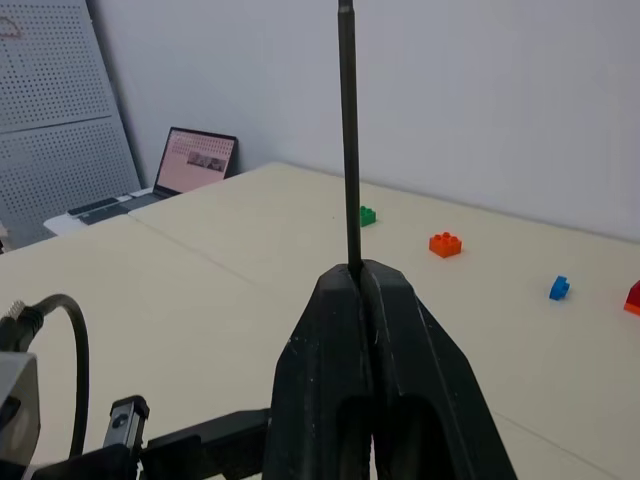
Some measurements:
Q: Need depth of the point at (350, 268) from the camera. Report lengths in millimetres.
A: about 93 millimetres
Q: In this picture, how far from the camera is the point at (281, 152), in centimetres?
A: about 96.8 centimetres
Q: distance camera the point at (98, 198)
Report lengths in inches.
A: about 56.7 inches
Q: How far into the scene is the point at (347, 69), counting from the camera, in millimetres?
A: about 77 millimetres
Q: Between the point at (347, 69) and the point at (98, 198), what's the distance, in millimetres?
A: about 1590 millimetres
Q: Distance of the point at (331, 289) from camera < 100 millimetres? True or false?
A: true
